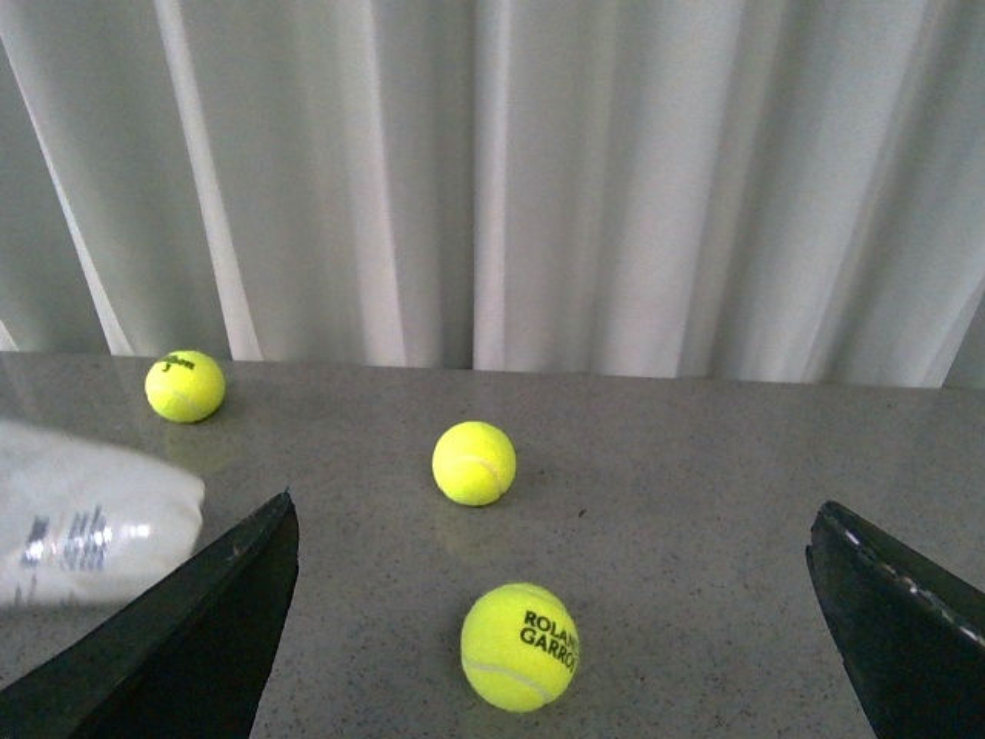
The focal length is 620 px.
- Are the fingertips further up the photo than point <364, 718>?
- Yes.
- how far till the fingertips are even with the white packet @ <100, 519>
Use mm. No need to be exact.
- That'd be 210 millimeters.
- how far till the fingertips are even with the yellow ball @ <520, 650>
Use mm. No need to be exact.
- That'd be 131 millimeters.
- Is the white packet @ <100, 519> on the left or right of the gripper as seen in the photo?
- Looks like left.
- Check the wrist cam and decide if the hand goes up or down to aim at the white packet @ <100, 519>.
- Shift down, then it points at the white packet @ <100, 519>.
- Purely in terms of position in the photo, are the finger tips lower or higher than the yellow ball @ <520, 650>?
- In the photo, the finger tips appear higher than the yellow ball @ <520, 650>.
